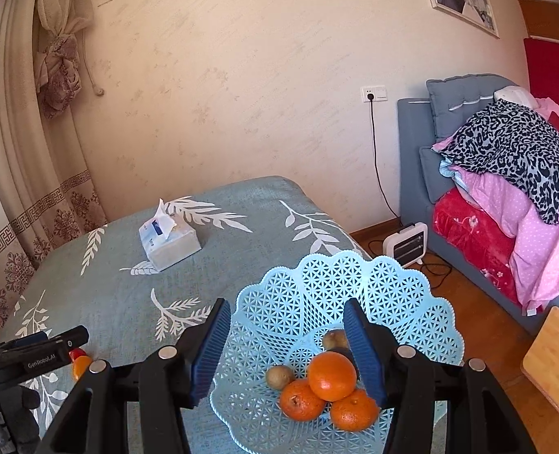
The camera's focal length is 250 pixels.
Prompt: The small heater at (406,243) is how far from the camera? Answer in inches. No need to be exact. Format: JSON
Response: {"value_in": 47}

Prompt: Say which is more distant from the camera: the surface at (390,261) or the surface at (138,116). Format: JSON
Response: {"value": "surface at (138,116)"}

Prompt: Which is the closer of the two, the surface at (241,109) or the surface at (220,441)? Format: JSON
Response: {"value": "surface at (220,441)"}

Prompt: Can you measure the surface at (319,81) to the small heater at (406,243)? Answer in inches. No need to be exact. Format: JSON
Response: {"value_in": 37}

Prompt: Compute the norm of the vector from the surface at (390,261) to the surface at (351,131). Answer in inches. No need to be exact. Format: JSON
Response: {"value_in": 47}

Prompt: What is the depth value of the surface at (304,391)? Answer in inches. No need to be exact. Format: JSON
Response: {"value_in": 7}

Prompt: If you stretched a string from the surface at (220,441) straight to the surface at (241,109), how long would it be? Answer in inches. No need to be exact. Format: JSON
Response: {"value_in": 46}

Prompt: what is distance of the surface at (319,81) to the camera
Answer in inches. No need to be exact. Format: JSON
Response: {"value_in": 43}

